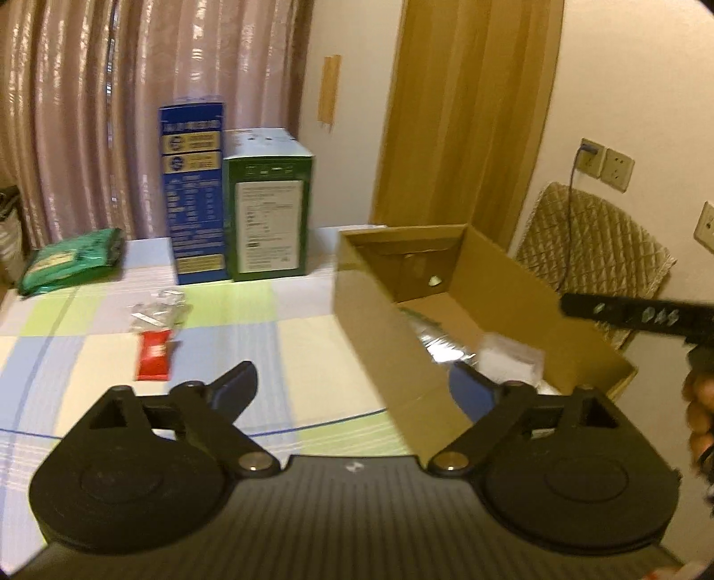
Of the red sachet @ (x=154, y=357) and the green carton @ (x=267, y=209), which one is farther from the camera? green carton
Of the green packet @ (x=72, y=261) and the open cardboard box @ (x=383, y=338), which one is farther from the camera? green packet
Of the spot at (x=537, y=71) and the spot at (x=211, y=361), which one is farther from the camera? spot at (x=537, y=71)
